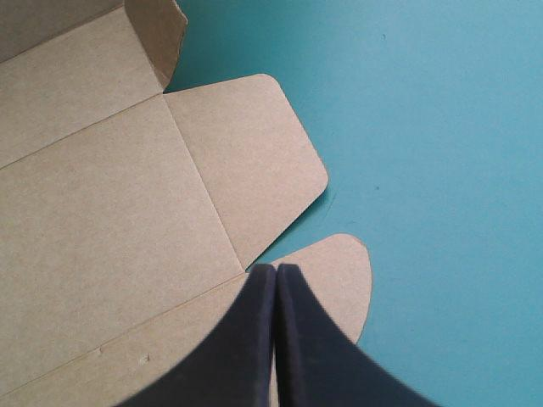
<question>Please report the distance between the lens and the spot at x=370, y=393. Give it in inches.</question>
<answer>It's about 2.5 in away.</answer>
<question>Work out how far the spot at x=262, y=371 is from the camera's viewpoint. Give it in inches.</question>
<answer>Close to 2.7 in.</answer>
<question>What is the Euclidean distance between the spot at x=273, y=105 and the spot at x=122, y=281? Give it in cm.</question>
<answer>About 20.3 cm.</answer>
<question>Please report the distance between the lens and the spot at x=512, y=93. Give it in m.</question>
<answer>It's about 0.367 m away.</answer>
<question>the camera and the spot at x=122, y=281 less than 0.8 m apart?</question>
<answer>yes</answer>
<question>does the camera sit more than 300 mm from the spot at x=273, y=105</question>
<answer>yes</answer>
